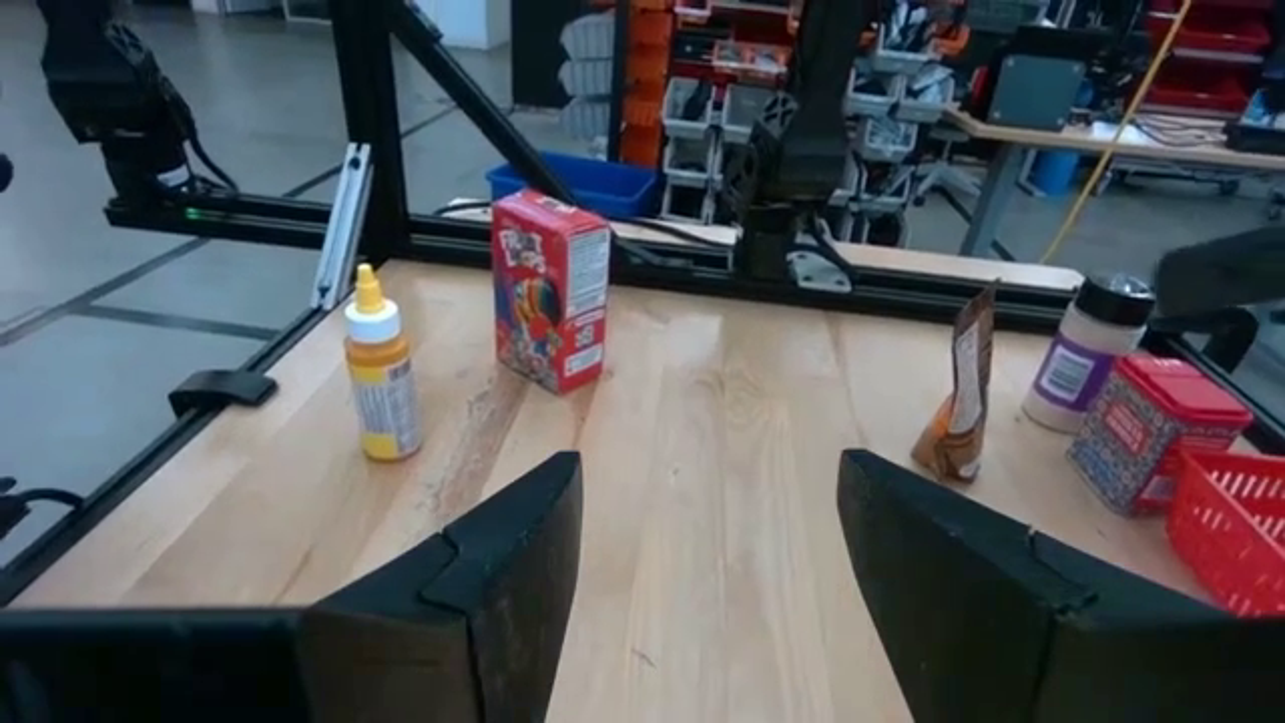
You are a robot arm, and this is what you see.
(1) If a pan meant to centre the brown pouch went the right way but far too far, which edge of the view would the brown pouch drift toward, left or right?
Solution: left
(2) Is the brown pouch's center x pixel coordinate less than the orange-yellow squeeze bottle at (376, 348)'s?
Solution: no
